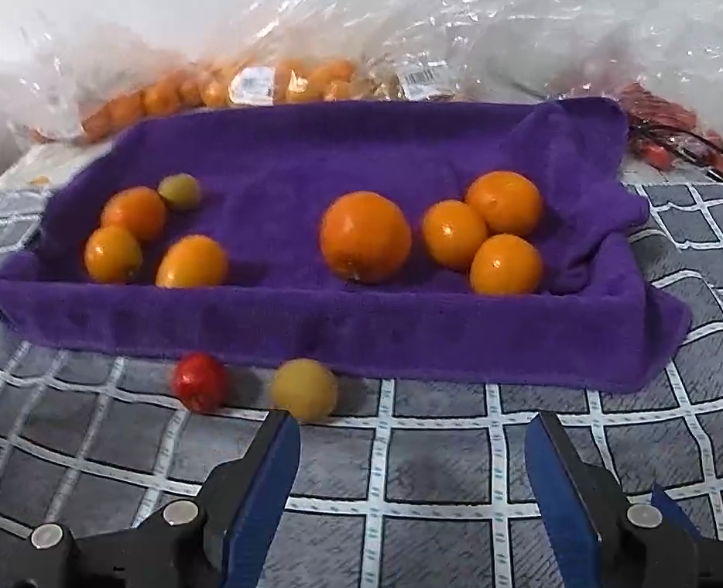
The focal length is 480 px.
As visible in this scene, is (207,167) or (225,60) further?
(225,60)

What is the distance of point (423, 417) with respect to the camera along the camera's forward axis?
0.591 feet

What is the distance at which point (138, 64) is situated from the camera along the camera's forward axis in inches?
15.88

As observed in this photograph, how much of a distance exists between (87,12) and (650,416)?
0.702 metres

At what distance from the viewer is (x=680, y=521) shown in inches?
5.00

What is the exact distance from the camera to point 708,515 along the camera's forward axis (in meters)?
0.125

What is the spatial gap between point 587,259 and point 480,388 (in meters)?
0.087

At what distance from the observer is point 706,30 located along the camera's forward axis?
0.319 metres

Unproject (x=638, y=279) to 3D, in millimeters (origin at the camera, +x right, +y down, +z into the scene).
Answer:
(113, -6, 173)

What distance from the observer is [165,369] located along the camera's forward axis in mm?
204

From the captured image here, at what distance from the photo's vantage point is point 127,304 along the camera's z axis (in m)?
0.193

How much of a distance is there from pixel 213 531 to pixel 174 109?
0.483 meters

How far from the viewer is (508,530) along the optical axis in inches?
5.50

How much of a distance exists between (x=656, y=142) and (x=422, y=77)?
0.196 metres

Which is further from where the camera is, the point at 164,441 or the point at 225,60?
the point at 225,60

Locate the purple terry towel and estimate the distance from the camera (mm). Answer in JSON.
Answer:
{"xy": [327, 308], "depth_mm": 180}

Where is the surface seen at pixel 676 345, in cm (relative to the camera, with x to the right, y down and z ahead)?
(14.4, 2.4, 18.4)

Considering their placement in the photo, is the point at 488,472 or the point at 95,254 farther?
the point at 95,254
